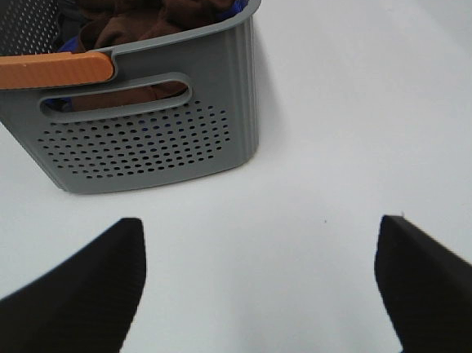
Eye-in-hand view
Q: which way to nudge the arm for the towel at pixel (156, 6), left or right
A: left
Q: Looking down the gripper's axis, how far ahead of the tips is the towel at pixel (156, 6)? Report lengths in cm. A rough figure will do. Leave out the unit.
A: 38
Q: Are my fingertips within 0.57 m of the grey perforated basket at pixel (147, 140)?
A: yes
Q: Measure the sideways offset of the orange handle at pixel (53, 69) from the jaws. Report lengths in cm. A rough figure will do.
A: left: 14
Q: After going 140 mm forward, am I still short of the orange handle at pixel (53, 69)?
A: yes
